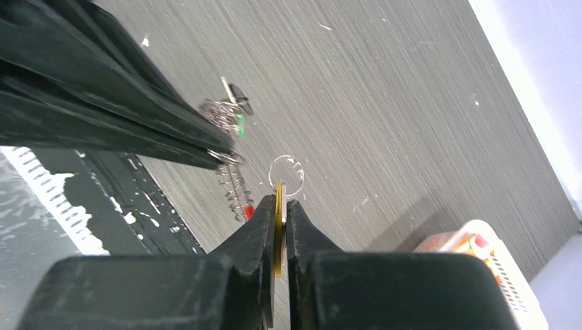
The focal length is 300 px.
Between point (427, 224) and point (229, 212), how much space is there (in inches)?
14.72

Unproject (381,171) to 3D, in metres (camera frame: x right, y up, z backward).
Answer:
(0.172, -0.005, -0.539)

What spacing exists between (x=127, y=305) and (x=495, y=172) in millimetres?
739

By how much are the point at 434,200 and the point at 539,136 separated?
0.319 meters

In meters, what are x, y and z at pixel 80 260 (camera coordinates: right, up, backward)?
(-0.023, -0.010, -0.033)

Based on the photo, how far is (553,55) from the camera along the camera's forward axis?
0.573 metres

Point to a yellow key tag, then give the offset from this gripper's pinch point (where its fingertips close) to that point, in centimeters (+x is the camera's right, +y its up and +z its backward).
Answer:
[278, 210], offset (0.0, 0.1, 2.6)

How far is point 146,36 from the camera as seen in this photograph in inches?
17.08

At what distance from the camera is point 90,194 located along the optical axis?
403mm

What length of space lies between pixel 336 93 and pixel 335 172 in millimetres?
138

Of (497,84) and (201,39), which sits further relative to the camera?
(497,84)

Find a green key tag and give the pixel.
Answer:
[241,126]

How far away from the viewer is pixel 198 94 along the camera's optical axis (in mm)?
452

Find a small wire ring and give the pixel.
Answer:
(286, 168)

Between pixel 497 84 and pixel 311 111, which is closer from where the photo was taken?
pixel 311 111

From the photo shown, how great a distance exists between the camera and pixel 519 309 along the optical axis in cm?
51.0

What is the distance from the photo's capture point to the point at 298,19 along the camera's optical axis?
0.502 metres

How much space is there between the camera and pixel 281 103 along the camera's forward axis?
0.489 meters

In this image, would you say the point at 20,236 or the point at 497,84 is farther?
the point at 497,84

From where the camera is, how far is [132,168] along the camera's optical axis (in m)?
0.421
